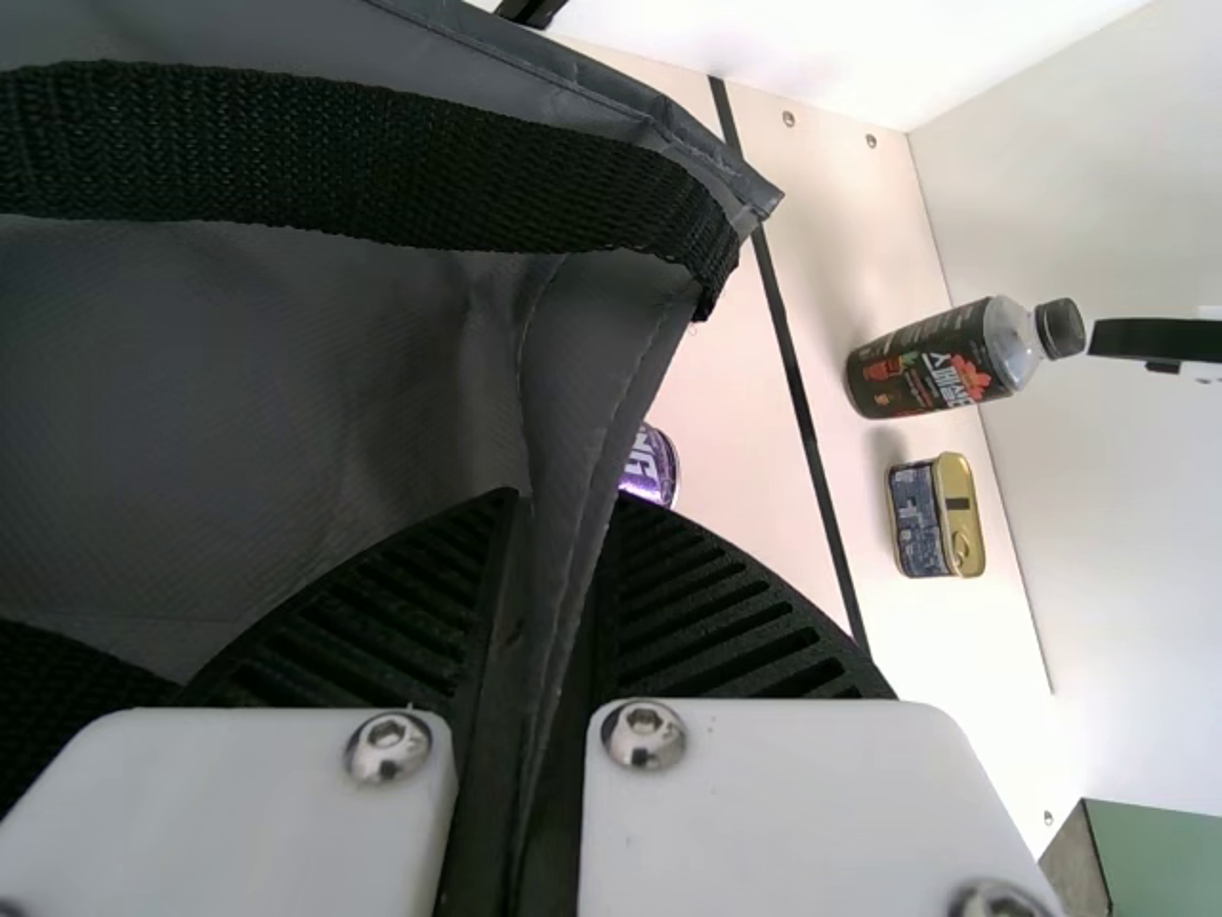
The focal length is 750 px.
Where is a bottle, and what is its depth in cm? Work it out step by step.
Pixel: (974, 354)
Opposite edges: (949, 310), (981, 400)
Apparent size = sqrt((981 - 949)^2 + (400 - 310)^2) = 96 px
Physical size ≈ 6.8 cm
Depth = focal length * physical size / apparent size = 750 * 6.8 / 96 = 53.1 cm
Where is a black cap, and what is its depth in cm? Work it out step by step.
Pixel: (1058, 319)
Opposite edges: (1052, 303), (1069, 355)
Apparent size = sqrt((1069 - 1052)^2 + (355 - 303)^2) = 55 px
Physical size ≈ 3.8 cm
Depth = focal length * physical size / apparent size = 750 * 3.8 / 55 = 51.8 cm
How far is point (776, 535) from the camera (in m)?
0.505
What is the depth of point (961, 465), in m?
0.593
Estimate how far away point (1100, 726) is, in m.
0.688
